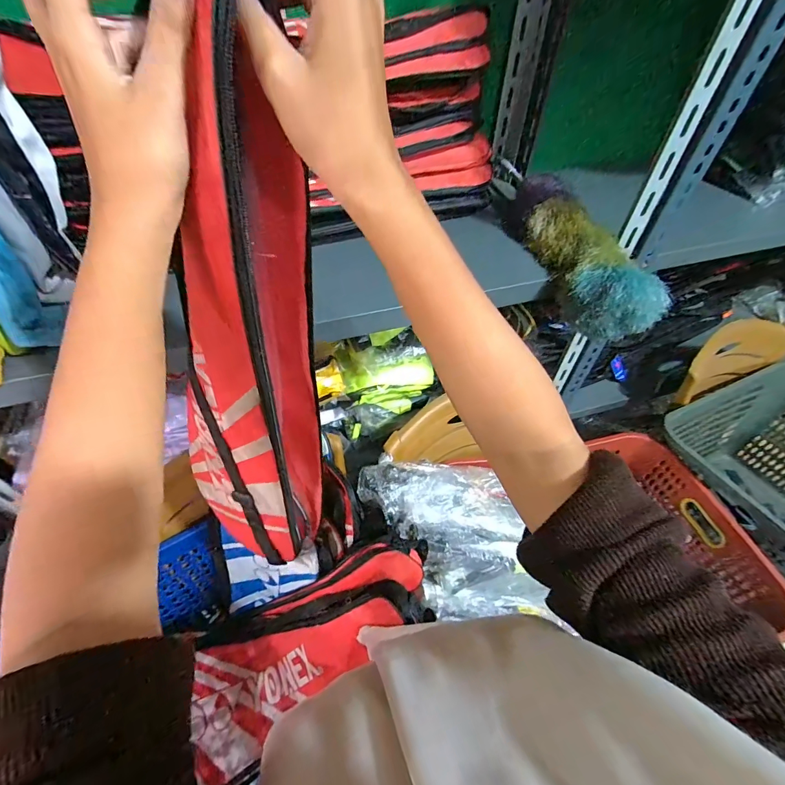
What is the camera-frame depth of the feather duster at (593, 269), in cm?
62.4
